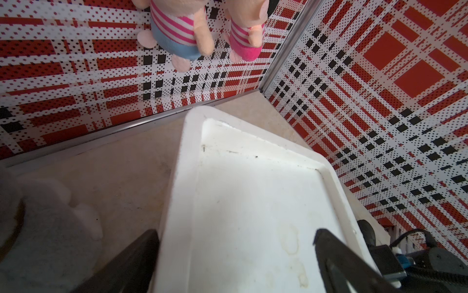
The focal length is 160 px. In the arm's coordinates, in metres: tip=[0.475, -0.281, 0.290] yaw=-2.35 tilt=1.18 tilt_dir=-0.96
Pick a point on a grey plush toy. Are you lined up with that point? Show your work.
Grey plush toy: pixel (51, 235)
Spot straight below the gripper: (223, 244)
Error right in the picture ≈ -0.153 m
Error up in the picture ≈ 0.022 m
Picture right, in the arm's axes = (cos(yaw), sin(yaw)) = (cos(-2.35), sin(-2.35)) = (-0.703, -0.711)
Picture up, in the arm's axes = (-sin(yaw), cos(yaw)) = (0.711, -0.703)
Move = error right × picture right + error up × picture up = -0.153 × (-0.703, -0.711) + 0.022 × (0.711, -0.703) = (0.123, 0.093) m
Goal = tip + move = (0.475, -0.281) + (0.123, 0.093) = (0.598, -0.188) m
Length of the move = √(0.123² + 0.093²) = 0.154 m
Lined up (within 0.02 m)? 0.154 ≥ 0.02, so no
